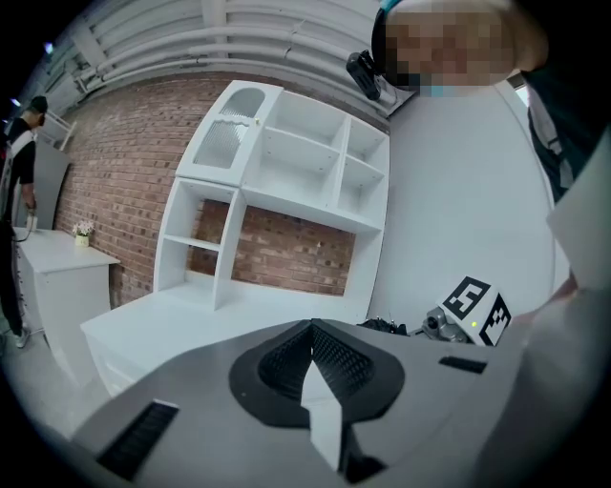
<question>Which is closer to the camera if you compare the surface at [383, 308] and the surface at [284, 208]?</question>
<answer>surface at [284, 208]</answer>
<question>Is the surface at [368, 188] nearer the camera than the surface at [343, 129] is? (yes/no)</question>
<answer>no</answer>
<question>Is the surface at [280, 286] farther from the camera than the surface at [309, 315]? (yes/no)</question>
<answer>yes</answer>
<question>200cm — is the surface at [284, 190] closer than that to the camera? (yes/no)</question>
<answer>yes</answer>
